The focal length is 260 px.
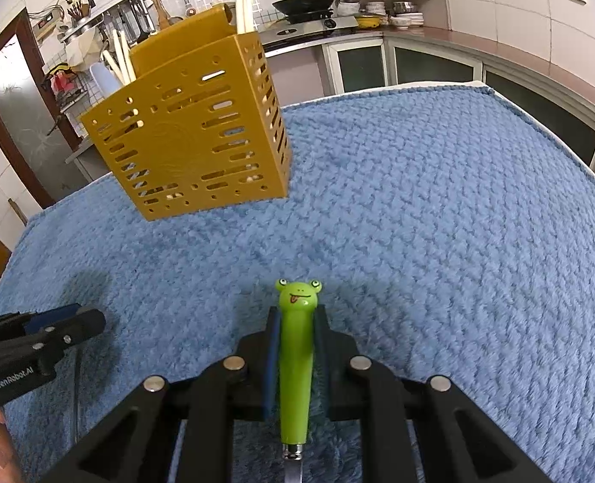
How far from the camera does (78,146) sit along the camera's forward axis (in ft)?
2.702

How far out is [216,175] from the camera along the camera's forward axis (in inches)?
7.73

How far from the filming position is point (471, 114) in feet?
0.815

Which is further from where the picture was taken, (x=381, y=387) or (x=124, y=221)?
(x=124, y=221)

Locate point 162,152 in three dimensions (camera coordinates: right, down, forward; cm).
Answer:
(-10.6, -7.0, 17.9)

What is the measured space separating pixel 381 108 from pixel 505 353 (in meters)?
0.293

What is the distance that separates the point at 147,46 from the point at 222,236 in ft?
0.654

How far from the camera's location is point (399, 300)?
133mm

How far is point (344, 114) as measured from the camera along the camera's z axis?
28.8 centimetres

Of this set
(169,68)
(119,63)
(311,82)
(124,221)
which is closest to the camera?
(169,68)

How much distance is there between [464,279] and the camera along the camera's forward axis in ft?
0.425

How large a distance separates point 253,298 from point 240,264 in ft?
0.096

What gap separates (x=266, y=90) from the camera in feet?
0.593

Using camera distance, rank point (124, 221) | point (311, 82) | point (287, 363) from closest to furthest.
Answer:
1. point (287, 363)
2. point (124, 221)
3. point (311, 82)

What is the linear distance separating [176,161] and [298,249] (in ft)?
0.390

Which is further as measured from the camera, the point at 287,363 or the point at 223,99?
the point at 223,99

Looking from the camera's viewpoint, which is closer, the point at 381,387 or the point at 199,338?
the point at 381,387

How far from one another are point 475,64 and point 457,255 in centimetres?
89.3

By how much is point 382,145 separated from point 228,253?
0.562 feet

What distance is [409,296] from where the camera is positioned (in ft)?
0.439

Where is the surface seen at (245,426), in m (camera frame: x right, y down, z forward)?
(-0.026, 0.092, 0.105)

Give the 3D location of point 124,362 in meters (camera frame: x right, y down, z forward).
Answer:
(-0.121, 0.084, 0.140)

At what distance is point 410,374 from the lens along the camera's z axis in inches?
4.19
